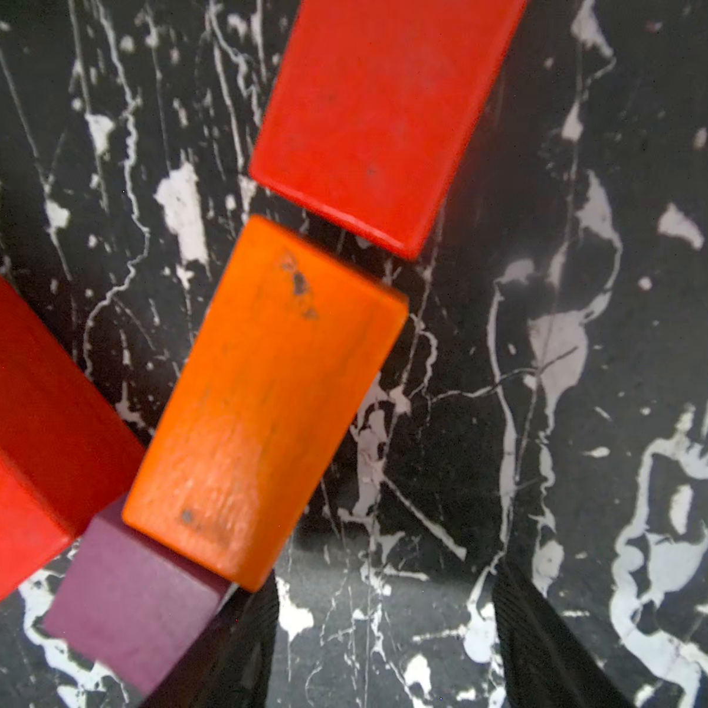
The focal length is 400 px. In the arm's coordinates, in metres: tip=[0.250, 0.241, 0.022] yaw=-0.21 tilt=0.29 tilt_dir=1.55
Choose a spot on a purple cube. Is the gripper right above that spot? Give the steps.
Purple cube: at (135, 606)
Where the gripper would land: (395, 553)
Gap right in the image: about -0.050 m
Gap up in the image: about 0.009 m (measured parallel to the ground, though from here the point appears below the landing spot)
Image right, in the arm's axes = (cos(yaw), sin(yaw)) = (cos(-0.21), sin(-0.21)) = (0.978, -0.208)
Image up, in the arm's axes = (-sin(yaw), cos(yaw)) = (0.208, 0.978)
Move = gap right * image right + gap up * image up = -0.050 * (0.978, -0.208) + 0.009 * (0.208, 0.978) = (-0.047, 0.019) m
New position = tip + move = (0.250, 0.241) + (-0.047, 0.019) = (0.203, 0.260) m
Length of the move = sqrt((-0.047)^2 + 0.019^2) = 0.051 m
Lined up (within 0.02 m)? 0.051 >= 0.02, so no
